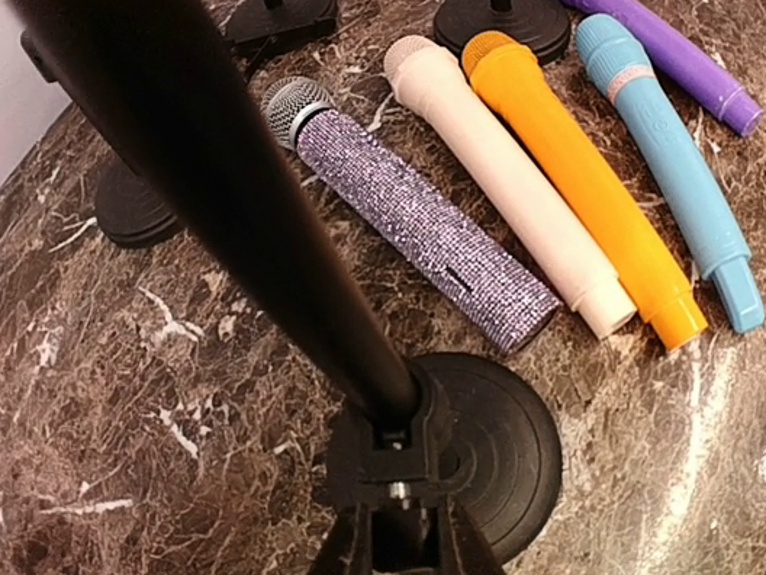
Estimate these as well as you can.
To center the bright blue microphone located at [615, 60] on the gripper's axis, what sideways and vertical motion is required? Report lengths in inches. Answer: 5.6 in right / 3.5 in up
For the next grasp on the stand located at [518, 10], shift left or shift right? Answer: Right
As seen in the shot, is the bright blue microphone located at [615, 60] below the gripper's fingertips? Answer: No
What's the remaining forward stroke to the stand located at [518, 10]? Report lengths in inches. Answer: About 13.3 in
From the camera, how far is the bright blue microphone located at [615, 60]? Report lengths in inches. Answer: About 11.2 in
